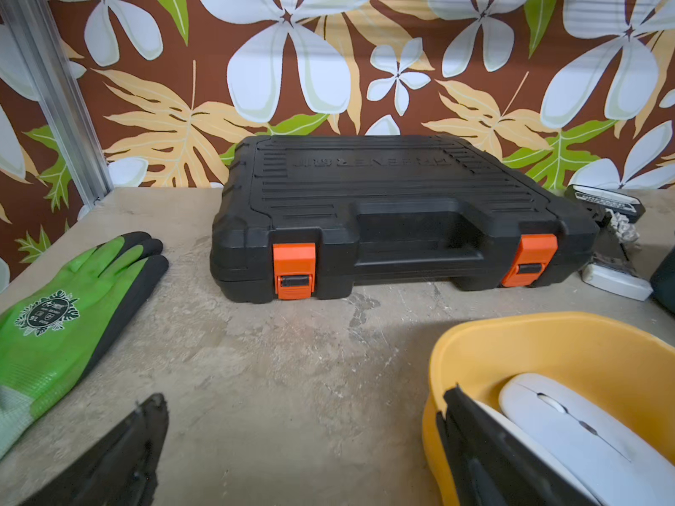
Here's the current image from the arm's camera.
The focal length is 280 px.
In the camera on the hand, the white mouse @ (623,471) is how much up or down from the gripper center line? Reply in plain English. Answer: Measured in the wrist cam image, the white mouse @ (623,471)'s vertical distance from the end effector's aim line is 8.1 centimetres down.
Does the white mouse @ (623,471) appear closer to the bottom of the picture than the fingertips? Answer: Yes.
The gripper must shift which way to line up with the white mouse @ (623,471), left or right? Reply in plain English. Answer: Aligning the TCP with the white mouse @ (623,471) requires a shift to the right.
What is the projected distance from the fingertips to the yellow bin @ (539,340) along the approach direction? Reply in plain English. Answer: Along where the gripper points, the separation between its tips and the yellow bin @ (539,340) is 8.3 centimetres.
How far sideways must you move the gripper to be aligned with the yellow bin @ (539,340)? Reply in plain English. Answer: To line the gripper up with the yellow bin @ (539,340), it needs to move 15.5 centimetres right.
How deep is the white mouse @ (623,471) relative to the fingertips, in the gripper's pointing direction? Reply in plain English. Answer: In the pointing direction, the distance still to close between the jaws and the white mouse @ (623,471) is 2.2 centimetres.
